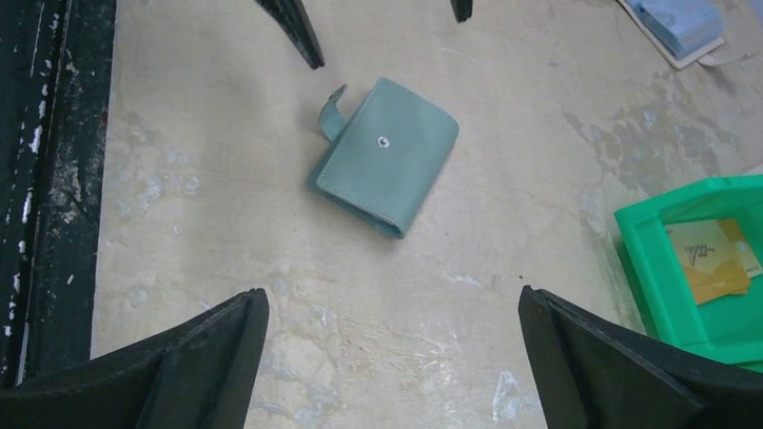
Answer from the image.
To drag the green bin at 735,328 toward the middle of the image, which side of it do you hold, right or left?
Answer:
Left
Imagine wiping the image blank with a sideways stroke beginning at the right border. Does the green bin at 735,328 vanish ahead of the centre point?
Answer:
Yes
